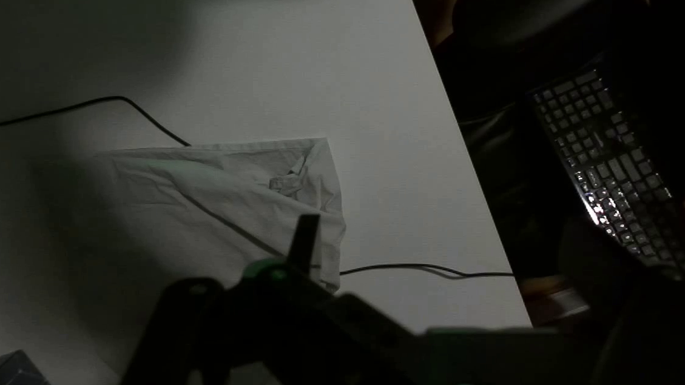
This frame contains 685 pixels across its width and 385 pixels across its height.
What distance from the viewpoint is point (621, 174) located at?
0.699 metres

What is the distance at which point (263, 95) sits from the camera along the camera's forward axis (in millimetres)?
509

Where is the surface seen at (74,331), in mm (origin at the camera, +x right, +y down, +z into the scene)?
(-379, 197, 644)

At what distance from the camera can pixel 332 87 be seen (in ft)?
1.644

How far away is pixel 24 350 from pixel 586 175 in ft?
2.938

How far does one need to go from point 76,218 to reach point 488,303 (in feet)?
1.796

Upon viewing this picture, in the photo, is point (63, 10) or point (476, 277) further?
point (476, 277)

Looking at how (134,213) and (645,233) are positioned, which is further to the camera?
(645,233)

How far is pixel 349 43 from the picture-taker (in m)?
0.483

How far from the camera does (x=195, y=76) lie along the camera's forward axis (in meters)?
0.504

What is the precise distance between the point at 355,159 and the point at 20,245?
0.456 meters

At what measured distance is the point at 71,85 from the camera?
51.3cm

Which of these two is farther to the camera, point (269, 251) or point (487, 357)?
point (269, 251)

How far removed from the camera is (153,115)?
522 mm

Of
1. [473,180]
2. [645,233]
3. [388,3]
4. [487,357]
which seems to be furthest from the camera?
[645,233]

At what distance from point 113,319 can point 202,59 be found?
384 millimetres

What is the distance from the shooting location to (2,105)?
0.524 metres

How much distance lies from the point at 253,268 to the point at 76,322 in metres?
0.288

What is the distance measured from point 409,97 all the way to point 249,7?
19.9cm

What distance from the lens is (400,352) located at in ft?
0.264

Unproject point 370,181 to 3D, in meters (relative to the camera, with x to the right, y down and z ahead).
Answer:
(0.034, -0.013, 0.541)

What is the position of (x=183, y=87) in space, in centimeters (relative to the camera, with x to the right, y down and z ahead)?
(-18.1, -12.0, 50.9)

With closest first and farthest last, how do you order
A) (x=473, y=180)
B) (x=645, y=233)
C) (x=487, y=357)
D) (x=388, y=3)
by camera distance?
1. (x=487, y=357)
2. (x=388, y=3)
3. (x=473, y=180)
4. (x=645, y=233)
